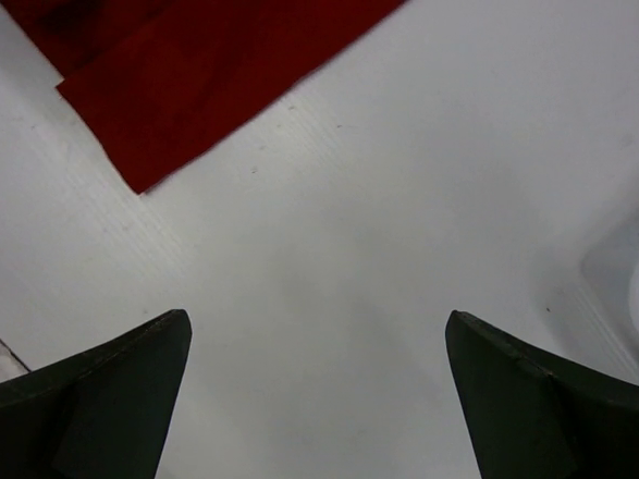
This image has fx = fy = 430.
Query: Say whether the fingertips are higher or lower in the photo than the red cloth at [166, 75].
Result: lower
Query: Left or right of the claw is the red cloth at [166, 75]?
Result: left
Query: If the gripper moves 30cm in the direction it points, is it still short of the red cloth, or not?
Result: no
